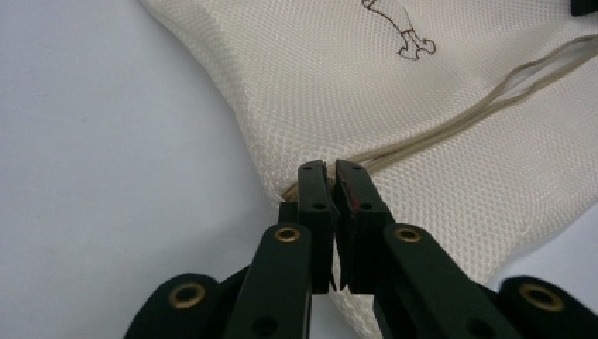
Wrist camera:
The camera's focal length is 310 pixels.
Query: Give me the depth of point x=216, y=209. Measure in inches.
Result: I'd estimate 6.4 in.
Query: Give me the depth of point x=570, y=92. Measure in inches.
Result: I'd estimate 10.5 in.
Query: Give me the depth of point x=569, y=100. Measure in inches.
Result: I'd estimate 10.3 in.
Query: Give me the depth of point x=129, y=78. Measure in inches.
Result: I'd estimate 8.1 in.
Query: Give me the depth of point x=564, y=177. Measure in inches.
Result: I'd estimate 8.5 in.
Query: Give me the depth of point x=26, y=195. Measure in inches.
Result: I'd estimate 5.9 in.
